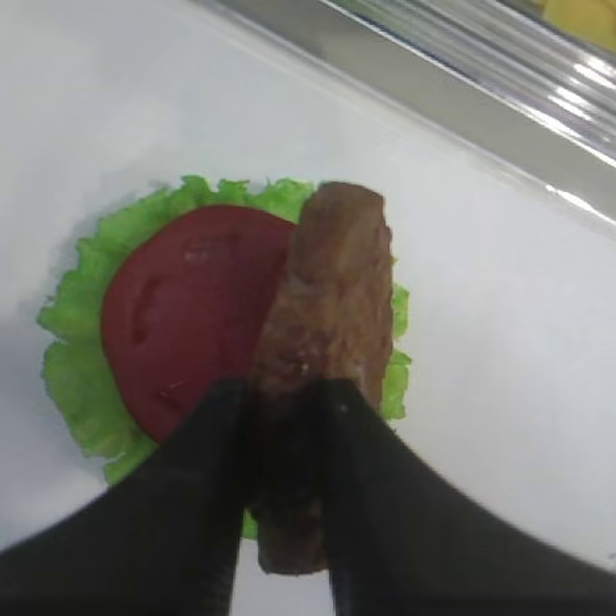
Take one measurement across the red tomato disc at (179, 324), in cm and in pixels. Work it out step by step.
Actual size ≈ 7.5 cm
Edges: (144, 429), (220, 205)
Size in the image = √((220 − 144)² + (429 − 205)²) = 237 px
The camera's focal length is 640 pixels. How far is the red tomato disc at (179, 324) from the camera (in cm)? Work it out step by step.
Depth = focal length × actual size / size in the image = 640 × 7.5 / 237 = 20.3 cm
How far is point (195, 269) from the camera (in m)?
0.20
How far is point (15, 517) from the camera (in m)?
0.23
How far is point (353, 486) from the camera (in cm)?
8.2
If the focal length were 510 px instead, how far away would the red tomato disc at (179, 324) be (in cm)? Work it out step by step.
Depth = focal length × actual size / size in the image = 510 × 7.5 / 237 = 16.1 cm
